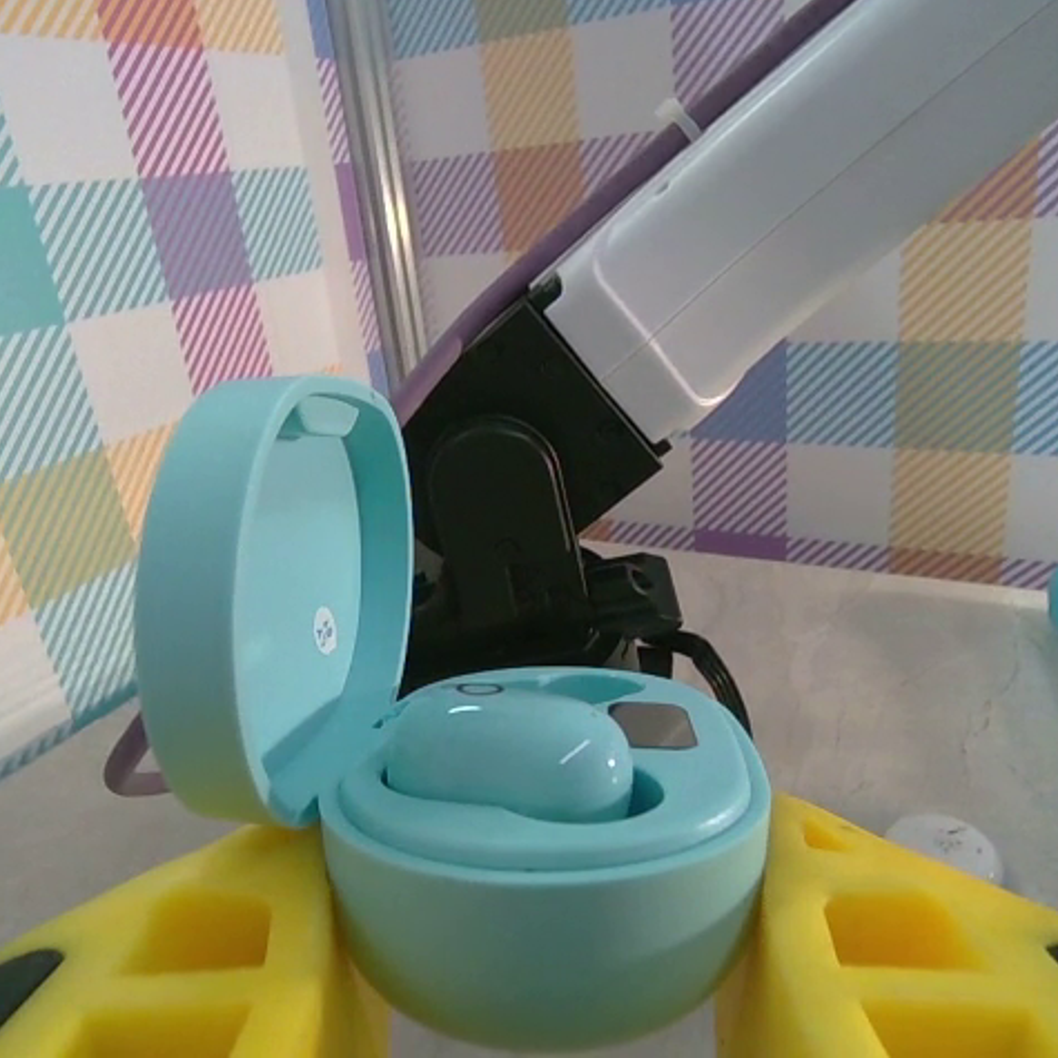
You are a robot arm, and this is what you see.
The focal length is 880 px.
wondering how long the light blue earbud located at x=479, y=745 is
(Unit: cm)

2.0

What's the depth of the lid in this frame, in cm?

8.6

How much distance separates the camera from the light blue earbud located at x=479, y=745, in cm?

6.8

